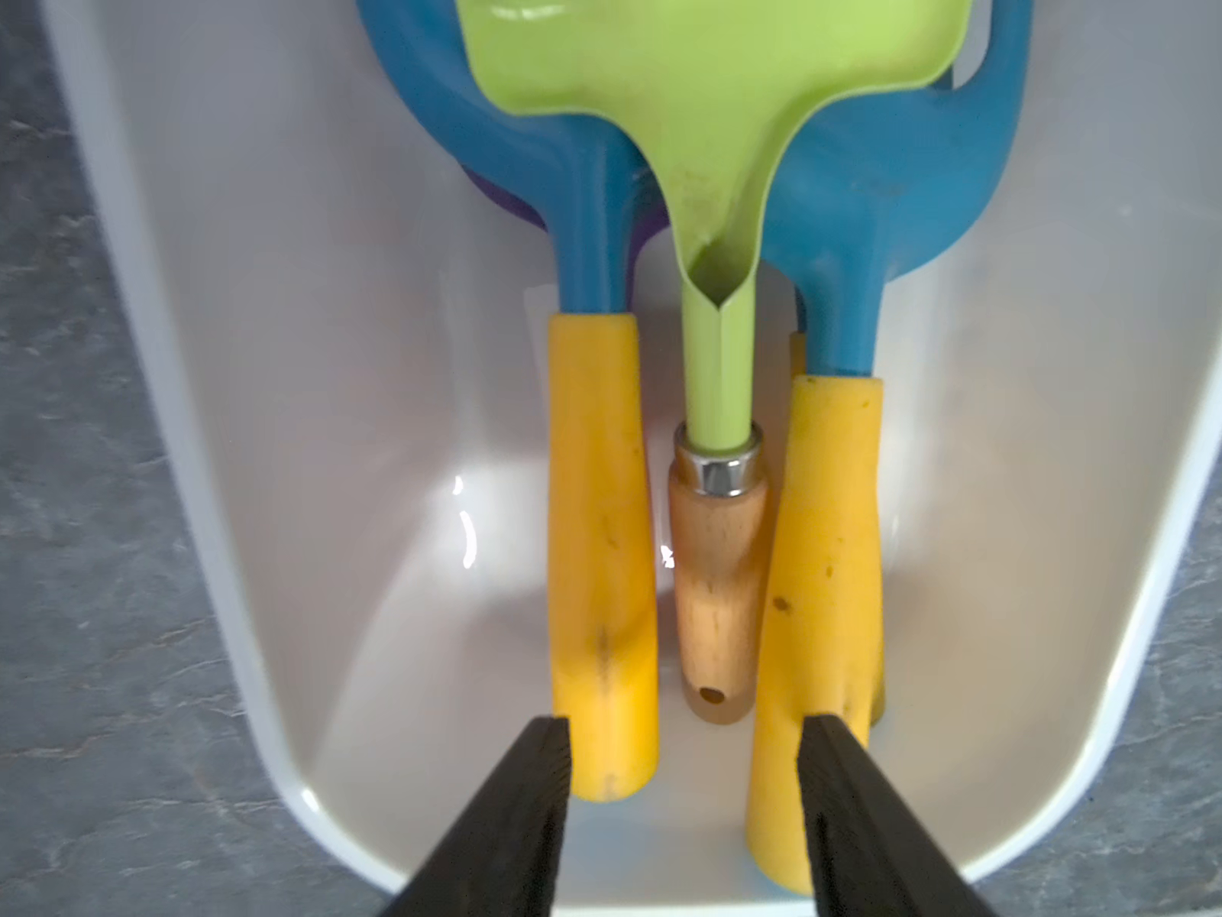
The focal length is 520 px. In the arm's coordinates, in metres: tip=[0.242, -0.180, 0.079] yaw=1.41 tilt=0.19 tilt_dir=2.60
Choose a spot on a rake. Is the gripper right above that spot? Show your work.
Rake: pixel (825, 555)
Spot straight below the gripper: (669, 666)
Gap right in the image ≈ 0.031 m
Gap up in the image ≈ 0.029 m
Image right, in the arm's axes = (cos(yaw), sin(yaw)) = (cos(1.41), sin(1.41)) = (0.160, 0.987)
Image up, in the arm's axes = (-sin(yaw), cos(yaw)) = (-0.987, 0.160)
Move = gap right × image right + gap up × image up = 0.031 × (0.160, 0.987) + 0.029 × (-0.987, 0.160) = (-0.024, 0.035) m
Target = tip + move = (0.242, -0.180) + (-0.024, 0.035) = (0.218, -0.145) m
Length of the move = √((-0.024)² + 0.035²) = 0.042 m
Lined up (within 0.02 m)? 0.042 ≥ 0.02, so no
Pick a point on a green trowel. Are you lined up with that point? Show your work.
Green trowel: pixel (718, 239)
Spot straight below the gripper: (669, 666)
Gap right in the image ≈ 0.009 m
Gap up in the image ≈ 0.082 m
Image right, in the arm's axes = (cos(yaw), sin(yaw)) = (cos(1.41), sin(1.41)) = (0.160, 0.987)
Image up, in the arm's axes = (-sin(yaw), cos(yaw)) = (-0.987, 0.160)
Move = gap right × image right + gap up × image up = 0.009 × (0.160, 0.987) + 0.082 × (-0.987, 0.160) = (-0.079, 0.022) m
Target = tip + move = (0.242, -0.180) + (-0.079, 0.022) = (0.163, -0.158) m
Length of the move = √((-0.079)² + 0.022²) = 0.082 m
Lined up (within 0.02 m)? 0.082 ≥ 0.02, so no
